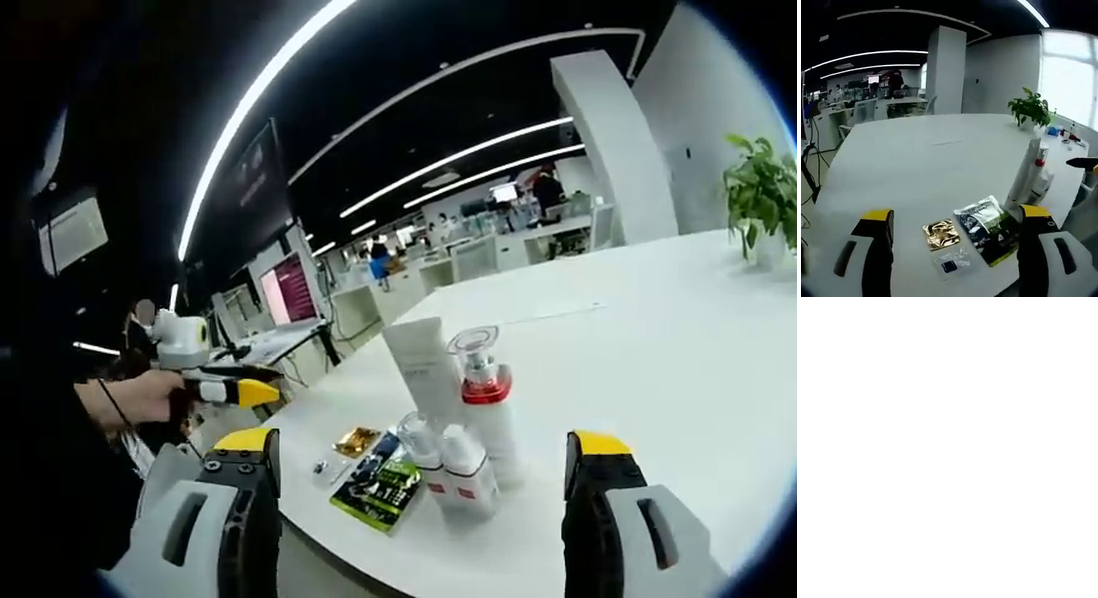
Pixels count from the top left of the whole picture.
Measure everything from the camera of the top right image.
Operator: What's the 3D distance the shorter white bottle @ [1039, 186] to the crinkled gold foil sachet @ [941, 235]? (Unit: cm)
Robot: Around 23 cm.
Operator: Camera-to-surface at [998, 79] range? (Unit: cm)
Robot: Around 264 cm.
Operator: For this image, determine the depth of the surface at [885, 200]. (Unit: cm)
Robot: Around 29 cm.
Operator: Which object lies further away from the lens, the surface at [908, 190] or the round white table @ [918, 155]?
Robot: The round white table @ [918, 155].
Operator: How far away does the shorter white bottle @ [1039, 186] sit from the point where this was shot? (Unit: cm)
Robot: Around 22 cm.
Operator: Is the distance from the camera to the potted green plant @ [1031, 110] smaller than the distance from the camera to the tall white tube @ [1024, 175]?
Robot: No.
Operator: Tell me the distance from the camera to the crinkled gold foil sachet @ [941, 235]. (Unit: cm)
Robot: Around 22 cm.
Operator: The surface at [1001, 120] or the surface at [874, 78], which one's closer?
Robot: The surface at [1001, 120].
